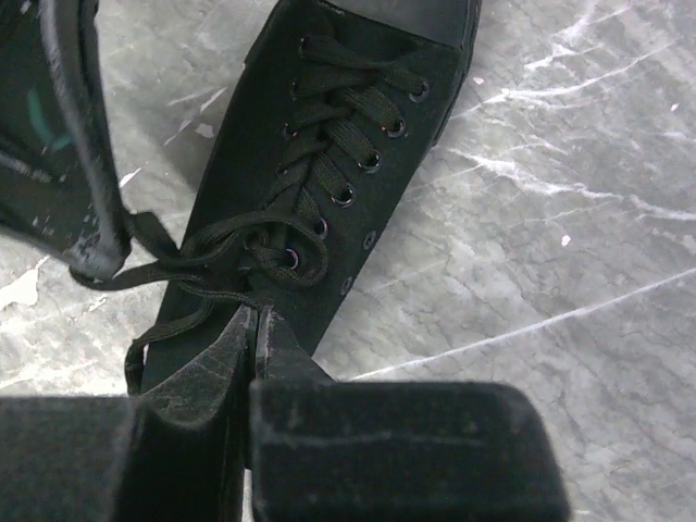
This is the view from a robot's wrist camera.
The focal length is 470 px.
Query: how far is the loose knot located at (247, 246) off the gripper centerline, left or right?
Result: 0.7 cm left
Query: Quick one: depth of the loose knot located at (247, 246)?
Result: ~16.9 cm
